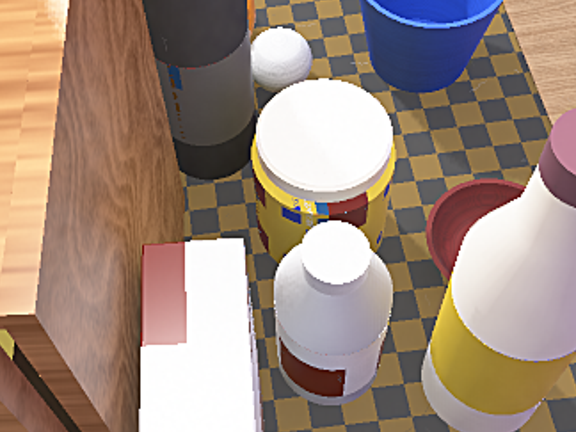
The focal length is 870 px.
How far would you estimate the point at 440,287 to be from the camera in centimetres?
51.9

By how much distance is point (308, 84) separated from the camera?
0.463 m

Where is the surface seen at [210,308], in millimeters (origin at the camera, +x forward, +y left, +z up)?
(317, 28, -33)

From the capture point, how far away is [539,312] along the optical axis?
1.142 ft

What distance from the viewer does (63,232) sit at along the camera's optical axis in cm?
22.4

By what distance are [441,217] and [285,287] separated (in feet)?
0.487

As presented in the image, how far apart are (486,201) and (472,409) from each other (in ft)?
0.451

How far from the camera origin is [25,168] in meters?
0.213

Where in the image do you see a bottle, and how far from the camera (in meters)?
[331,313], 0.399 meters

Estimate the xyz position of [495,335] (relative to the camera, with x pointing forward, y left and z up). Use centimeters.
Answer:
(36.9, -8.2, -4.7)

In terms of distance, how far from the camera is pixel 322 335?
40.6 centimetres

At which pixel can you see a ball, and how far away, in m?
[280, 59], 0.553 m

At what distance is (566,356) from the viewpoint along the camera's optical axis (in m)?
0.381

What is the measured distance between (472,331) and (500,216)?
0.188ft

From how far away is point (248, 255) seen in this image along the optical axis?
0.530 meters
